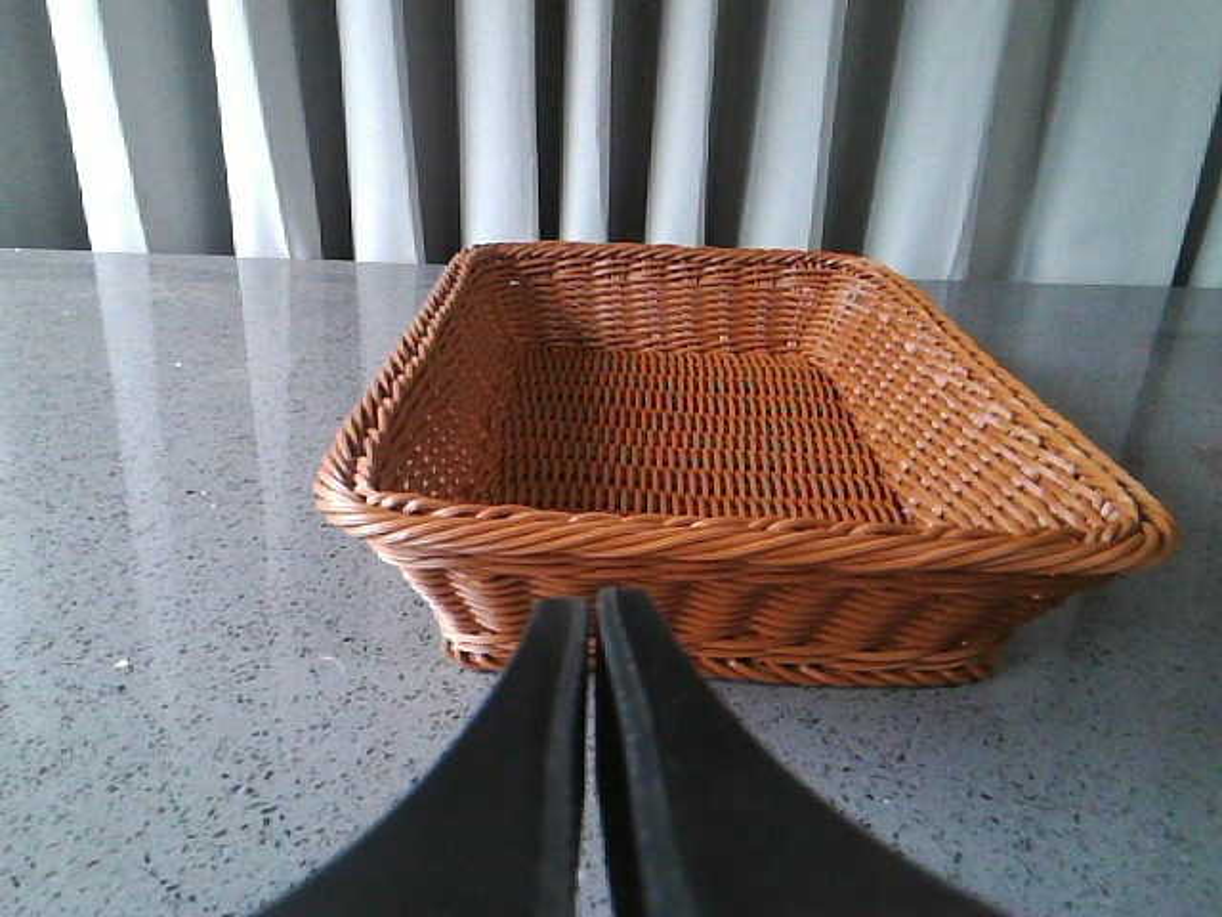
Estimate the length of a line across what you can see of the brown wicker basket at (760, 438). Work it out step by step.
Physical size: about 24.0 cm
Edges: (332, 447), (1134, 481)
Size in the image = sqrt((1134 - 332)^2 + (481 - 447)^2) = 803 px
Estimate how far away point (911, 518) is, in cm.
37.6
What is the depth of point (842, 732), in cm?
27.6
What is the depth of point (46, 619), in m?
0.31
